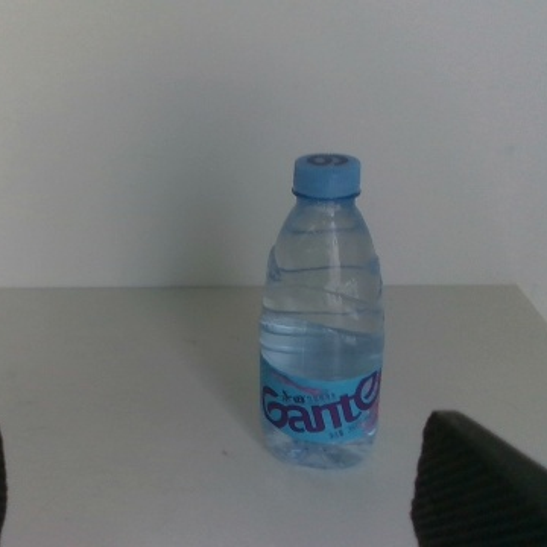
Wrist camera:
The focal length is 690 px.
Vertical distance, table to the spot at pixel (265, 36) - 20.2 cm
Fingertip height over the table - 17.4 cm
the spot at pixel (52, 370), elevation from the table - 0.0 cm
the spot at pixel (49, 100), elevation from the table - 15.9 cm
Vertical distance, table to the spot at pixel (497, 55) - 18.4 cm
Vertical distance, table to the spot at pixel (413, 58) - 18.3 cm
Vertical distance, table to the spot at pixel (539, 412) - 0.0 cm
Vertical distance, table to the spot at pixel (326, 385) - 5.7 cm
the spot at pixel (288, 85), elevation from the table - 16.7 cm
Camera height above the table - 25.2 cm
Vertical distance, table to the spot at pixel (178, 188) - 8.8 cm
